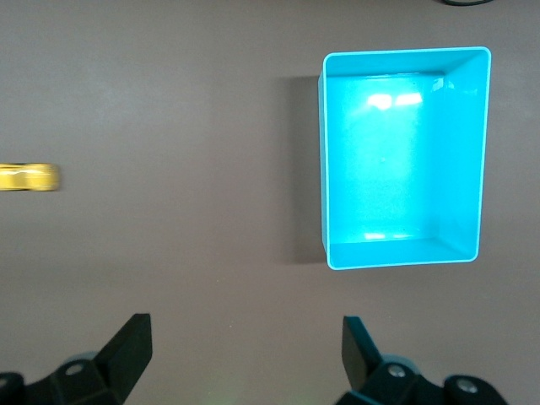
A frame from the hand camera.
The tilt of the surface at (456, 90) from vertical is 5 deg.
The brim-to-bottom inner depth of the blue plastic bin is 0.097 meters.
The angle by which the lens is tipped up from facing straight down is 10 deg.
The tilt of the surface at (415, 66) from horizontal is 85 deg.
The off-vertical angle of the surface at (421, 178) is 90 deg.
